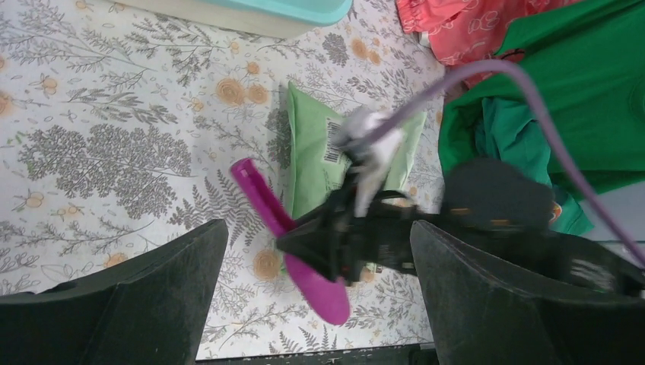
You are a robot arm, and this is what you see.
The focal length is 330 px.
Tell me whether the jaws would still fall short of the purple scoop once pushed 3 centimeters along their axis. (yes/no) Yes
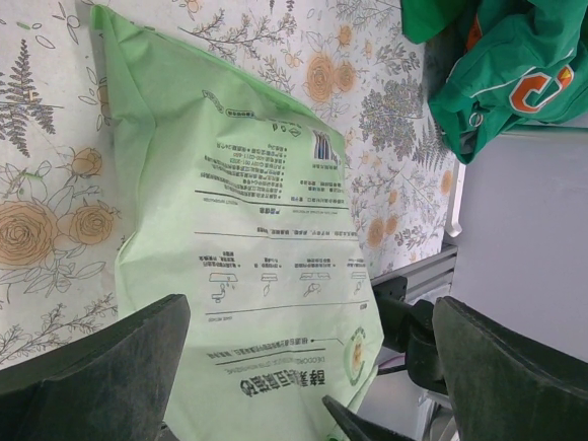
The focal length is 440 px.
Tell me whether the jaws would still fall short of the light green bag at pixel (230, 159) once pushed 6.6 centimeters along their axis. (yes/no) Yes
